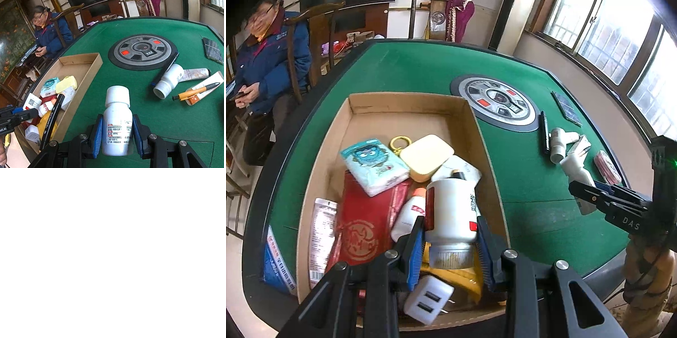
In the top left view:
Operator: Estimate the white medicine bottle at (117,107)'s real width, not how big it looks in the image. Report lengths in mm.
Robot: 31 mm
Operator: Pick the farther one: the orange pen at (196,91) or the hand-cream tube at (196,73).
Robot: the hand-cream tube
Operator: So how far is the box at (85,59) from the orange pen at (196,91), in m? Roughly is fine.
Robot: 0.32 m
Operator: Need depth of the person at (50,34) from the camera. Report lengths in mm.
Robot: 721 mm
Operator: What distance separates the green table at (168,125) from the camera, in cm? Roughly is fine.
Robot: 15 cm
